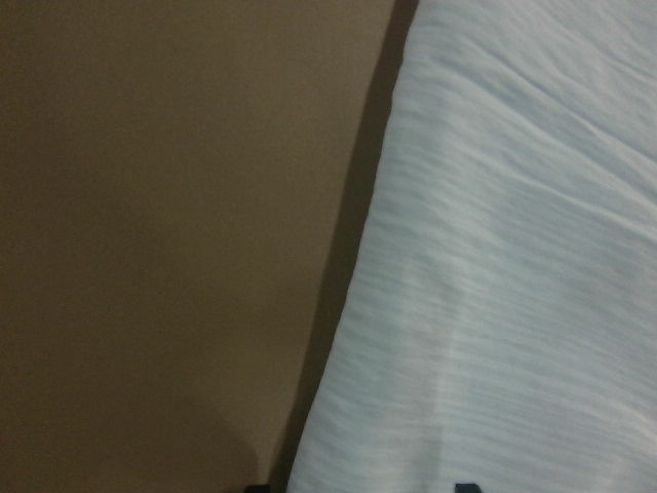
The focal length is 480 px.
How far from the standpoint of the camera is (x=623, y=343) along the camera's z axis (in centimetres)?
18.0

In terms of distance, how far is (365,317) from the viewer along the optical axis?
15.2 centimetres

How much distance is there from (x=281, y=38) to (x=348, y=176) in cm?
4.6

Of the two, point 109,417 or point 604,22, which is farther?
point 604,22

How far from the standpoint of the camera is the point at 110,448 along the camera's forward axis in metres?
0.14

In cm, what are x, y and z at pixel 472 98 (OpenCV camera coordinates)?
(4.7, -5.0, 15.7)

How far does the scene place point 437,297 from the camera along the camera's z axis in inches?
6.19

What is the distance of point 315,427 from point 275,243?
0.195 feet

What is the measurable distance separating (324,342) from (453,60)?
0.10 metres

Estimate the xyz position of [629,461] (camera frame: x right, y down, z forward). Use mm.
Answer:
(116, 82, 184)

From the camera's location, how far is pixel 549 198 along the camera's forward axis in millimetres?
168

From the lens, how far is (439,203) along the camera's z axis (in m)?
0.16

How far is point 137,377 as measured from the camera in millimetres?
138

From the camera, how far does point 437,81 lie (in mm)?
153

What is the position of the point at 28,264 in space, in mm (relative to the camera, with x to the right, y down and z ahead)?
(-82, 4, 130)

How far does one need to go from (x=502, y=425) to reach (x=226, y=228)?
11.8cm

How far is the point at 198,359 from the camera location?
143 mm

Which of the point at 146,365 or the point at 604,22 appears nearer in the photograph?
the point at 146,365

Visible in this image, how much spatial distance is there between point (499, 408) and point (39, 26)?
18.4 centimetres

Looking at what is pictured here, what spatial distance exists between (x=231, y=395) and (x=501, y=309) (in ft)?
0.31

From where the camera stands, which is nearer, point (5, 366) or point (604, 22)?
point (5, 366)
